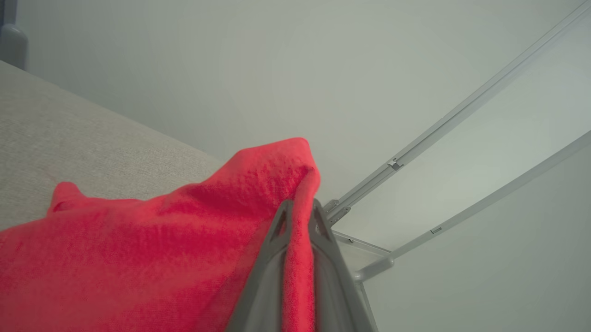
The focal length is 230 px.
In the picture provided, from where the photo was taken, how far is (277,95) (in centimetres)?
58.9

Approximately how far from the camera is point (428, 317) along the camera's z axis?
26.16 inches

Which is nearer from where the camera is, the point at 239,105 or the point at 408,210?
the point at 239,105

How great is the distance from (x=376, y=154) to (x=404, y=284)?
1.512 ft

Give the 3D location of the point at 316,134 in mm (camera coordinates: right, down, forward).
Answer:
(64, -152, 689)

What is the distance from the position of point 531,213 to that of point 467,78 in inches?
16.49

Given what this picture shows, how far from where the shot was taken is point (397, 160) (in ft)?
2.61

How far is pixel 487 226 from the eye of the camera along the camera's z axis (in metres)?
0.68

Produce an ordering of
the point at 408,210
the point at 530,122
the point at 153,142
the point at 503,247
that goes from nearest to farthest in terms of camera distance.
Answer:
the point at 153,142
the point at 503,247
the point at 530,122
the point at 408,210

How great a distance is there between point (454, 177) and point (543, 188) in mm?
281

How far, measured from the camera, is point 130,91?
0.53 metres

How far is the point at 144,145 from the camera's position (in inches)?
11.49

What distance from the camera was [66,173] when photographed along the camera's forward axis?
0.20m

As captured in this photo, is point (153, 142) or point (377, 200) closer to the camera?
point (153, 142)

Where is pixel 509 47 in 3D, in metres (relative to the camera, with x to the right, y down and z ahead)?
(0.580, -0.373, 0.584)

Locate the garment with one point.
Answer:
(184, 240)

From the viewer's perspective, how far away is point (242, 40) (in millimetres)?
493

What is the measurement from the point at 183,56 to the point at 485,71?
2.614 feet
